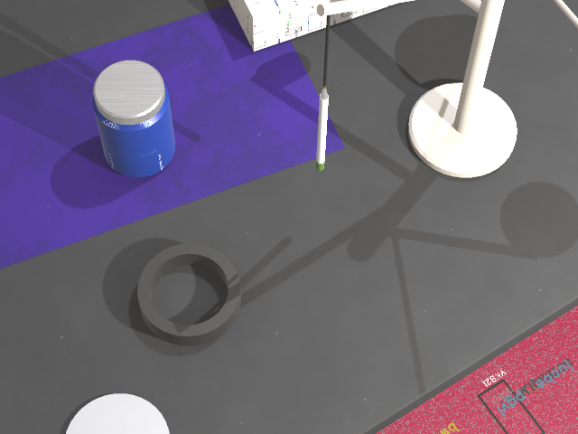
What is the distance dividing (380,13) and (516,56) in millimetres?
158

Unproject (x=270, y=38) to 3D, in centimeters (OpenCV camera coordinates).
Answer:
(-2.0, -19.4, 135.2)

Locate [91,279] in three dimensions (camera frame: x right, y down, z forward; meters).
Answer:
(-0.195, 0.062, 1.228)

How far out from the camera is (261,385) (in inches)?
46.29

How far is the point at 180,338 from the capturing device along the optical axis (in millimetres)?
1179

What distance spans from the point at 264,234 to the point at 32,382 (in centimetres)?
27.0

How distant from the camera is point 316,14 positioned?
1.350 m

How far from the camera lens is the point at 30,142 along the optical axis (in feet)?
4.276

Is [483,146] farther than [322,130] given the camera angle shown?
Yes

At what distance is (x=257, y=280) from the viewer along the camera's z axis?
122.9 centimetres

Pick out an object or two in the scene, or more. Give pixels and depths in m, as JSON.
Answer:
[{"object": "jar", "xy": [134, 118], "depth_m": 1.187}]

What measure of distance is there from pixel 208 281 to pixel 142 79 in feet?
0.684

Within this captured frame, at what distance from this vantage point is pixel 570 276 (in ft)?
4.046

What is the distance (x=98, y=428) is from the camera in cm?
115.0

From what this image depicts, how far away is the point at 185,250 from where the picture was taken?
1.217 m

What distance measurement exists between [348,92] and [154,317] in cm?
33.7

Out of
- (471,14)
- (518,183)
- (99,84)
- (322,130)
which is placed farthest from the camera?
(471,14)

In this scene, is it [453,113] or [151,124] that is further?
[453,113]
